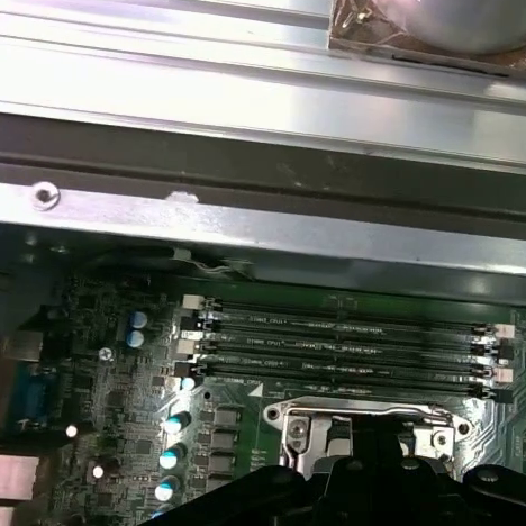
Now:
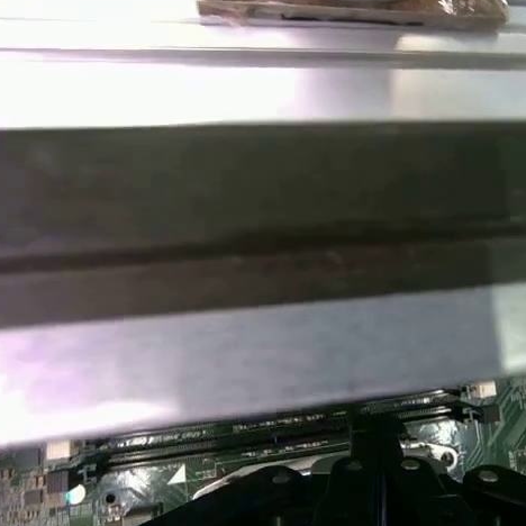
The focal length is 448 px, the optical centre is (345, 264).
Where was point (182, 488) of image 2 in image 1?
[258, 401]
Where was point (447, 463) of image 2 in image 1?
[463, 434]
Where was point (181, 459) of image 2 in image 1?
[261, 378]
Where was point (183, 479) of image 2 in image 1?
[260, 394]
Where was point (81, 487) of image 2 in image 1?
[191, 379]
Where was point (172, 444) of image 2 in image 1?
[256, 366]
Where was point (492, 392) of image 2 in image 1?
[510, 379]
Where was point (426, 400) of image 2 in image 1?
[454, 378]
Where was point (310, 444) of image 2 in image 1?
[358, 390]
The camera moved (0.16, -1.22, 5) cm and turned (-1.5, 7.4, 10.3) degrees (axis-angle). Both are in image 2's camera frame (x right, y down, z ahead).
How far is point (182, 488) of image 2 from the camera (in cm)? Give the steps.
Same point in image 1: (258, 401)
Lens distortion: small
Corrected for the turn = (258, 401) rotated by (1.5, -7.4, -10.3) degrees = (223, 411)
Disparity in y = 411 - 488 = -77 px
Pixels from centre = 411 - 264 = 147 px
Depth = (focal length * move down - pixels from centre * move ahead) / disparity = (448 * (-1.22) - 147 * 5) / (-77) = (-546.56 - 735) / (-77) = -1281.56 / (-77) = 16.6 cm
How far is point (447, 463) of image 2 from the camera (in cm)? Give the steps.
Same point in image 1: (463, 434)
Lens distortion: small
Corrected for the turn = (463, 434) rotated by (1.5, -7.4, -10.3) degrees = (428, 398)
Disparity in y = 398 - 463 = -65 px
Pixels from centre = 398 - 264 = 134 px
Depth = (focal length * move down - pixels from centre * move ahead) / disparity = (448 * (-1.22) - 134 * 5) / (-65) = (-546.56 - 670) / (-65) = -1216.56 / (-65) = 18.7 cm
